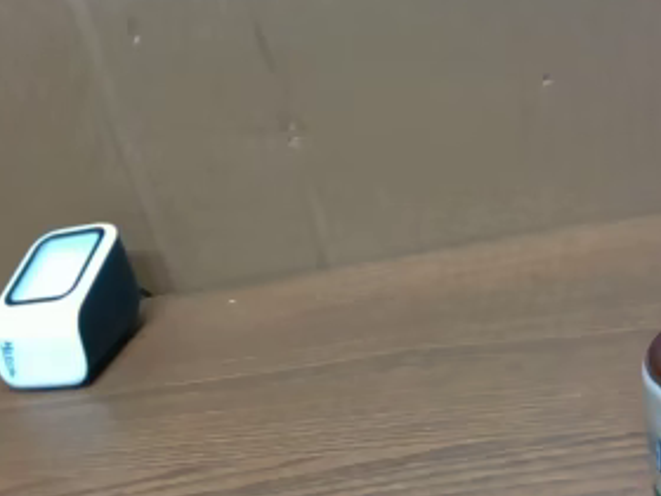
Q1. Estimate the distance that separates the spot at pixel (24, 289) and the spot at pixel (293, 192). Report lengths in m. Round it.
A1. 0.23m

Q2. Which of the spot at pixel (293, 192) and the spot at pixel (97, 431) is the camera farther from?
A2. the spot at pixel (293, 192)

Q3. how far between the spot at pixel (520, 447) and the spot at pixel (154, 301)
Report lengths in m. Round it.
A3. 0.40m

